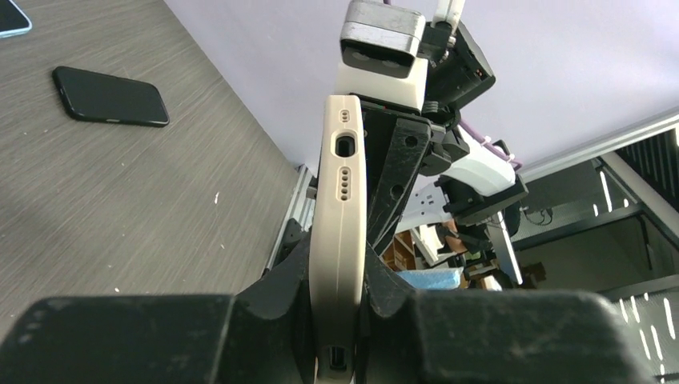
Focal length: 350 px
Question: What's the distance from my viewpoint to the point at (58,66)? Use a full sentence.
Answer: From the lens, the point at (58,66) is about 0.444 m away.

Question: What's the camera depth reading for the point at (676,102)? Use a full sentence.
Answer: Along the camera's viewing axis, the point at (676,102) is 0.757 m out.

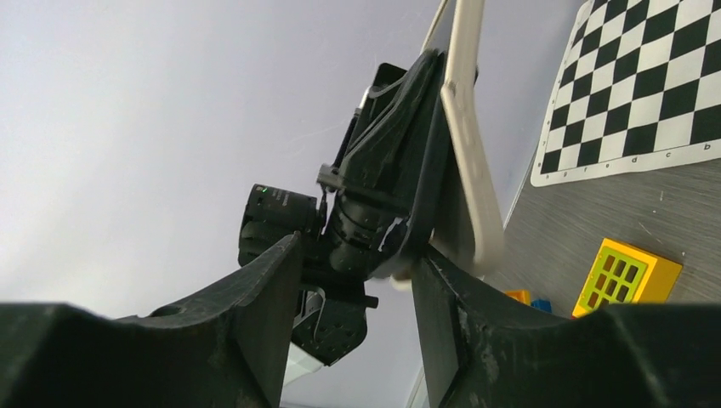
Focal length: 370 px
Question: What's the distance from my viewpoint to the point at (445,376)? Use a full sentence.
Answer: From the lens, the point at (445,376) is about 0.085 m away.

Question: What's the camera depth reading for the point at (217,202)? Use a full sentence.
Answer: Along the camera's viewing axis, the point at (217,202) is 0.654 m out.

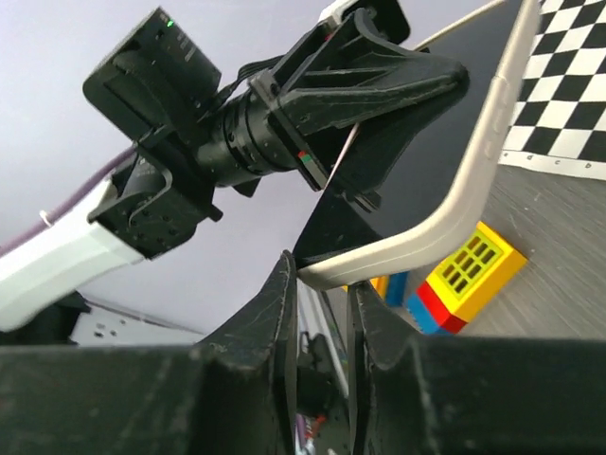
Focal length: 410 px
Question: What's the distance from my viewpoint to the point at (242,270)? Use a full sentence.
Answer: From the lens, the point at (242,270) is about 0.839 m away.

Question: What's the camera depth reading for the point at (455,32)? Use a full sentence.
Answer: Along the camera's viewing axis, the point at (455,32) is 0.187 m out.

